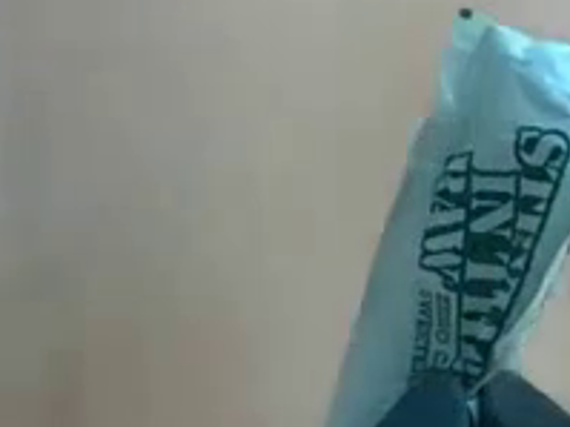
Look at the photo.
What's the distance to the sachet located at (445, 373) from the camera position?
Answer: 103 millimeters.
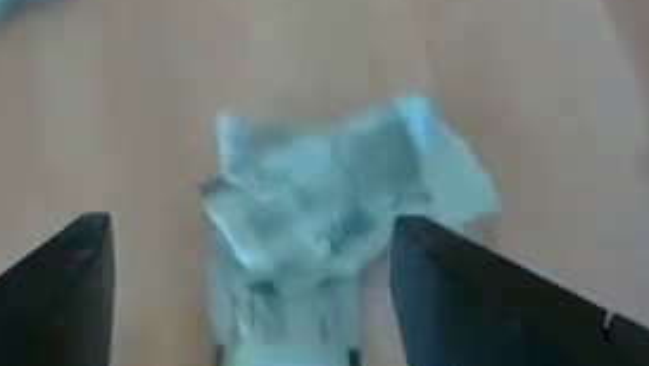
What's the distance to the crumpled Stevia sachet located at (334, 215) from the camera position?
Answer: 168 millimeters.
